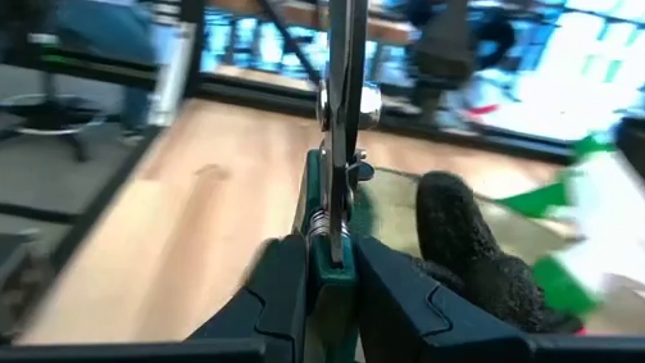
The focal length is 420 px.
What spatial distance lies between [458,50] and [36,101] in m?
2.10

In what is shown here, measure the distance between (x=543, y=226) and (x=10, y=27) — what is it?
2.256 ft

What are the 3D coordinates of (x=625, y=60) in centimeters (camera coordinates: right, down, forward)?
(267.4, -106.7, 385.7)

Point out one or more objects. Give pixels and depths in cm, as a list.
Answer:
- pruning shears (340, 110): 9.2 cm
- spring (319, 225): 10.0 cm

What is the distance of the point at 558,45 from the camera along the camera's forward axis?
3966 mm

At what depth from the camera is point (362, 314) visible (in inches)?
3.62

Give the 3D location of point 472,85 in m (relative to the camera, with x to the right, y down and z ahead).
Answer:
(0.225, -0.145, 0.646)

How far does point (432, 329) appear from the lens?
0.208 ft

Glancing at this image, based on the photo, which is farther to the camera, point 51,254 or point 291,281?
point 51,254

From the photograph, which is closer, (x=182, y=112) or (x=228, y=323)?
(x=228, y=323)

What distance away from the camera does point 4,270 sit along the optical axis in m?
0.22

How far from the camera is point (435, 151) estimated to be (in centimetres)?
62.8

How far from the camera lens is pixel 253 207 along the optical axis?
1.351ft

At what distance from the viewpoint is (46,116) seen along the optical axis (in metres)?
1.90

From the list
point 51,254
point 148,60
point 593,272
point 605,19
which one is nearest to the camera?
point 593,272

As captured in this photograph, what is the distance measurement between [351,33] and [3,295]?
24.7cm

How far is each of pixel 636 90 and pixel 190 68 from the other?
4.53 m

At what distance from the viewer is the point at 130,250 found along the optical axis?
1.064 ft
